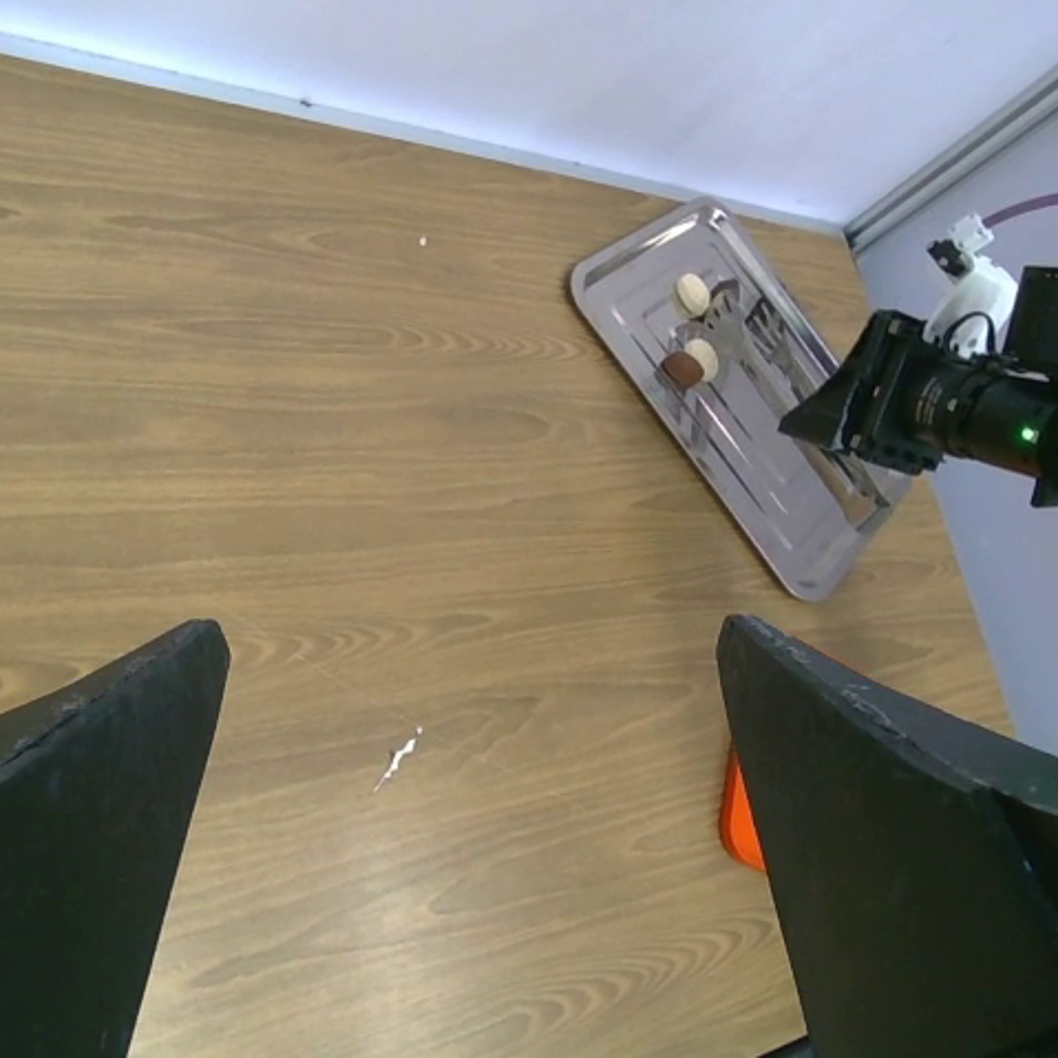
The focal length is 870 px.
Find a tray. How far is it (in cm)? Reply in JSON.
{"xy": [811, 506], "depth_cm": 77.3}
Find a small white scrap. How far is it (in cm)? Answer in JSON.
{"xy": [409, 747], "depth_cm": 52.4}
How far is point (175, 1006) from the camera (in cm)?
42.3
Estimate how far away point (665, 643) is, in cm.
64.4
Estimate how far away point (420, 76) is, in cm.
66.7
